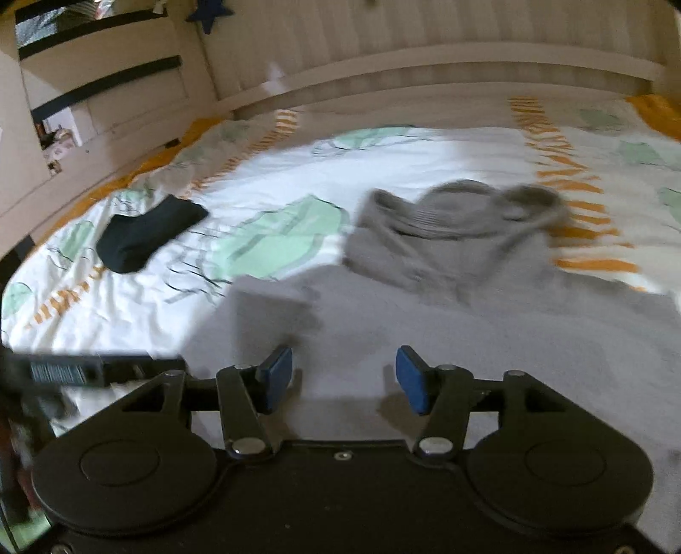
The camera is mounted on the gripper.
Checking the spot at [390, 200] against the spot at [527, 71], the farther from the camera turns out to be the spot at [527, 71].
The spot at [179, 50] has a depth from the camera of 95.1 centimeters.
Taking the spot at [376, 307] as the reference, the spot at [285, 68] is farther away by 76.3 centimeters.
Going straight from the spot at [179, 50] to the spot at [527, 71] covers 134.5 centimeters.
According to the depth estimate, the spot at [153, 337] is 31.3 centimeters from the camera.
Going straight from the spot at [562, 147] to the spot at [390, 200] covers 42.1 centimeters.
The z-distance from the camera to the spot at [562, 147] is 45.9 centimeters.
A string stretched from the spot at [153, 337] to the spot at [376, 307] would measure 25.5 centimeters.
